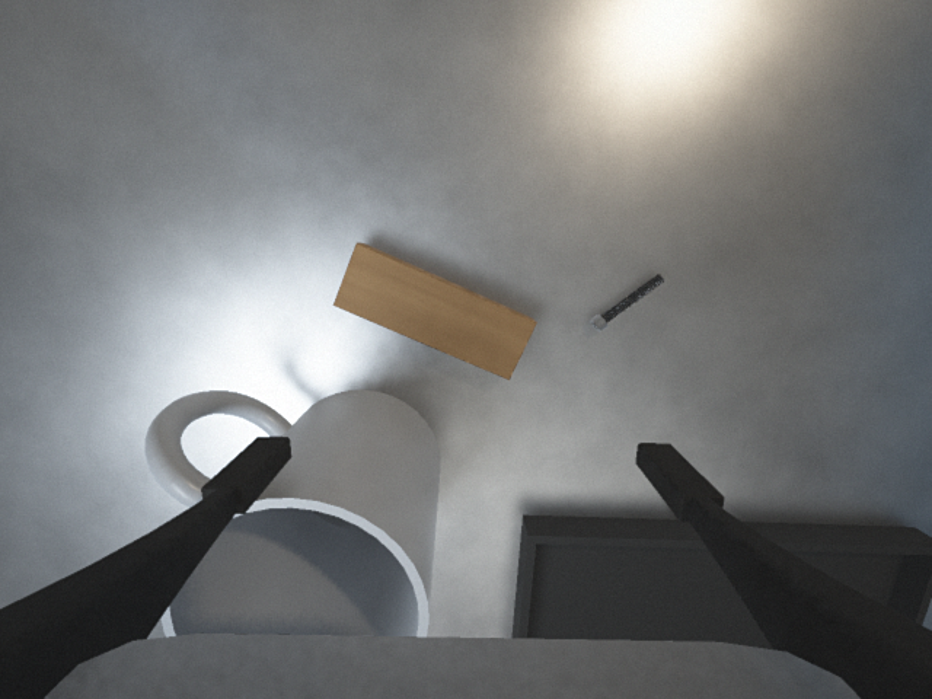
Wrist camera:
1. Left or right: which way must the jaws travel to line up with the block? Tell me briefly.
Easy: left.
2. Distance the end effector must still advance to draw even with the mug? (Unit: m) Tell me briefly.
0.050m more.
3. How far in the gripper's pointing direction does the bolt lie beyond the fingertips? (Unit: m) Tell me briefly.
0.077m from the fingertips.
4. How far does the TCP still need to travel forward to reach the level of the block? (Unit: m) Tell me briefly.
Estimated 0.065m.
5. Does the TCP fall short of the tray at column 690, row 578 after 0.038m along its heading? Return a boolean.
true
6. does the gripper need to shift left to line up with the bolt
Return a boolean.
false
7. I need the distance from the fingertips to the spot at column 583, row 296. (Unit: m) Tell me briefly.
About 0.107m.
